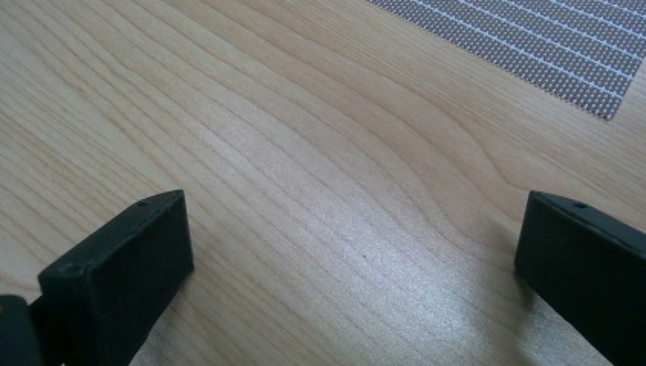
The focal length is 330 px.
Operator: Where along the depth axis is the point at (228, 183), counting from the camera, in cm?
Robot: 10.8 cm
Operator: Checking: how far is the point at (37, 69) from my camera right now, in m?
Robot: 0.130 m
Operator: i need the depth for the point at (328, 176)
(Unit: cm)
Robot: 10.8 cm
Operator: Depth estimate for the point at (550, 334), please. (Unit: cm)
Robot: 8.7 cm
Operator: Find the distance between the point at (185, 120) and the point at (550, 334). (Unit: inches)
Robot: 5.1 in
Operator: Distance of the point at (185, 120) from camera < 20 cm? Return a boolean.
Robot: True
